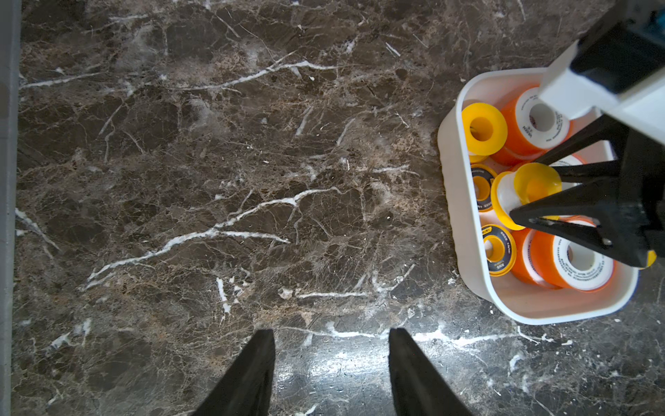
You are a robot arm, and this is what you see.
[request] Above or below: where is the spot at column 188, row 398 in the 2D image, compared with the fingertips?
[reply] Below
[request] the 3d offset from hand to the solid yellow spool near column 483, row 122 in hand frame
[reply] Right: 18.0 cm / up: 4.9 cm / forward: 22.3 cm
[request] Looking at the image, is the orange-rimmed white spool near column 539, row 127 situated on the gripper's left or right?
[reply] Right
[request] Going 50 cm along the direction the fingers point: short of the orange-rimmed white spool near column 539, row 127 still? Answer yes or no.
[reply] No
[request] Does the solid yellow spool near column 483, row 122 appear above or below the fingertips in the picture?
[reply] Above
